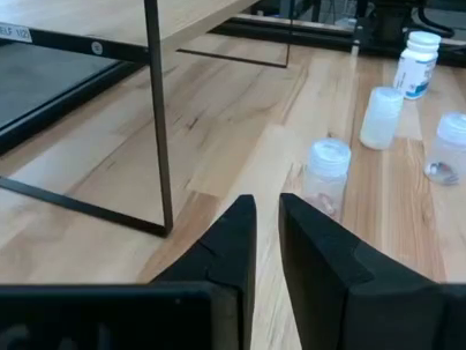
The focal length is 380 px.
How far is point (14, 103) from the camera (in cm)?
224.4
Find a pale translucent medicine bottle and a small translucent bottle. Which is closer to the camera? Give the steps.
Pale translucent medicine bottle: at (419, 57), depth ≈ 49.4 cm
Small translucent bottle: at (448, 161), depth ≈ 35.3 cm
Comparison: 35.3 < 49.4
Answer: small translucent bottle
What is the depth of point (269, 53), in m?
0.669
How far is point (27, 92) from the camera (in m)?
2.378
